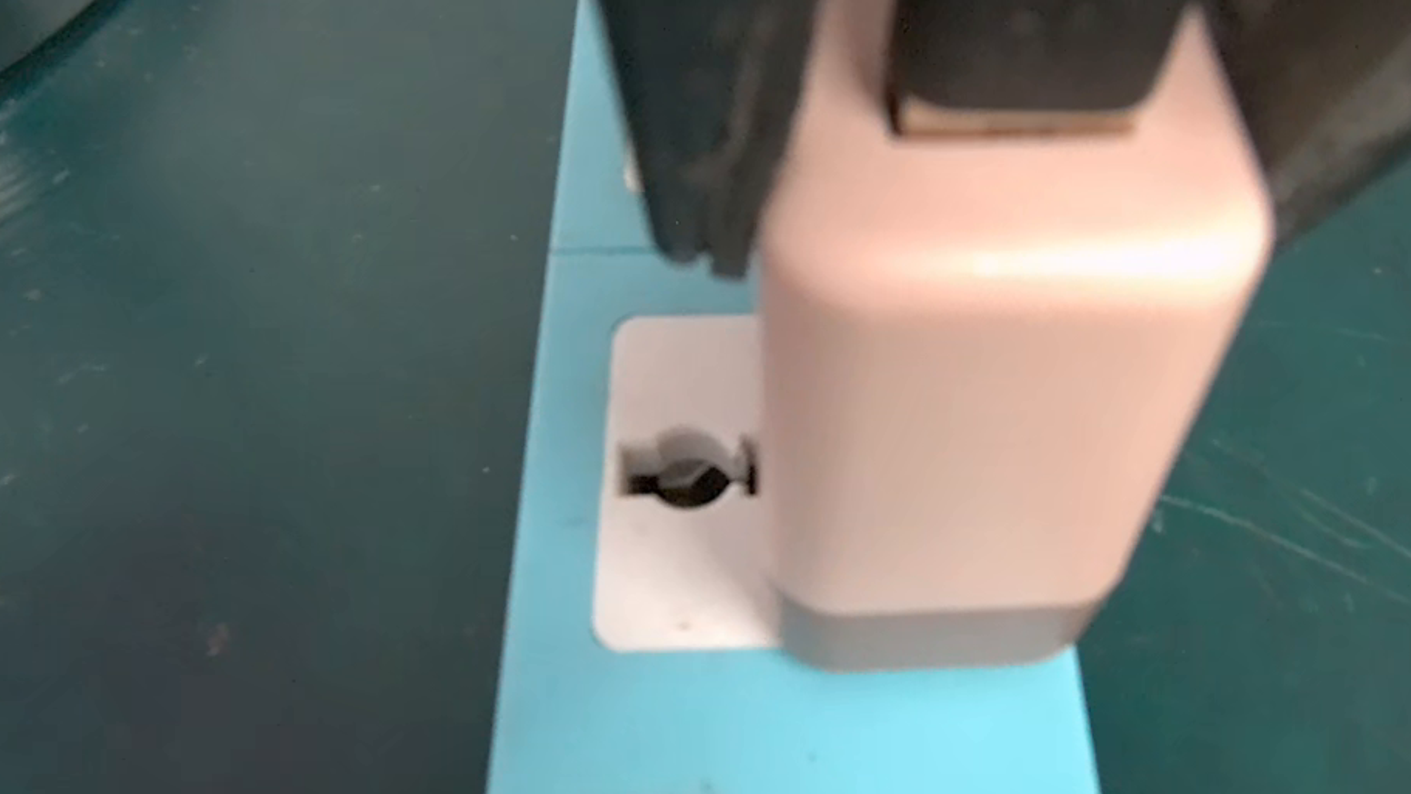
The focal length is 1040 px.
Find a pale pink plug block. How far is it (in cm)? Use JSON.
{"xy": [1004, 285], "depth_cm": 5.8}
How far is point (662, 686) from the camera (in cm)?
8.4
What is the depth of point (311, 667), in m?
0.114
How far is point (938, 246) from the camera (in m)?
0.057
